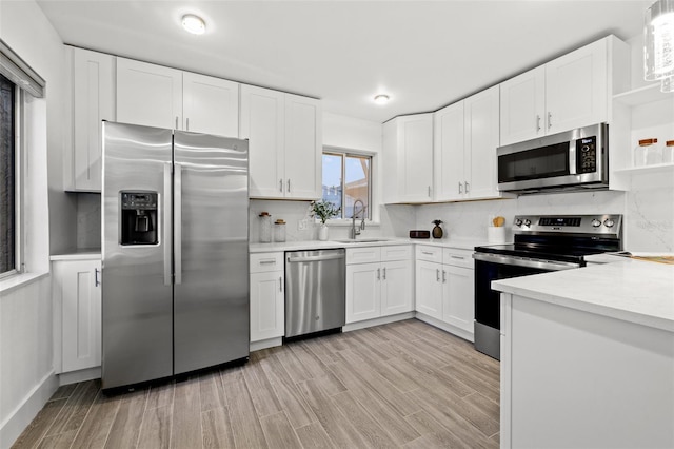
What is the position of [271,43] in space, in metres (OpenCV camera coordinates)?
(-0.51, -1.39, 2.31)

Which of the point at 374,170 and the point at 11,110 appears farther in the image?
the point at 374,170

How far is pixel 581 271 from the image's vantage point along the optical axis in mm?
1312

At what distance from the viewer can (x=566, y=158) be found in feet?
7.68

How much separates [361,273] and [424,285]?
0.75 meters

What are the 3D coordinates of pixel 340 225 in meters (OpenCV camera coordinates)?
(0.05, 0.01, 3.82)

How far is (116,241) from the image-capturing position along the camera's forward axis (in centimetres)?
203

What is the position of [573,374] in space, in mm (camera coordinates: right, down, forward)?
(708, 450, 901)

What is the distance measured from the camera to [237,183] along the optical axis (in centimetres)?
239

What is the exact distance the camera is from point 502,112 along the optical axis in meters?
2.83

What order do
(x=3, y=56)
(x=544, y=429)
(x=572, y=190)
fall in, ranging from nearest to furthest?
(x=544, y=429) < (x=3, y=56) < (x=572, y=190)

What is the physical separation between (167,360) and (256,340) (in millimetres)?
739

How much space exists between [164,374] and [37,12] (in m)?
2.49

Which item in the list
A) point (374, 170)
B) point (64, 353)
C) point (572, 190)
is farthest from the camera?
point (374, 170)

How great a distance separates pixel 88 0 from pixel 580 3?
306 cm

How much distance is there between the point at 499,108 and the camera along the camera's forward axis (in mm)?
2869

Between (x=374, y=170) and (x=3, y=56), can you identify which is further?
(x=374, y=170)

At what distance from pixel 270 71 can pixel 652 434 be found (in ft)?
10.1

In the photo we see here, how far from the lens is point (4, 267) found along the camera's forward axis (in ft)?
5.90

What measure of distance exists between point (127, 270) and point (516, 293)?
229 centimetres

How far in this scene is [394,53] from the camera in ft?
8.02

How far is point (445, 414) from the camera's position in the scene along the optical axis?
1.81m

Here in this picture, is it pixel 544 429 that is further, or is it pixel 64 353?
pixel 64 353
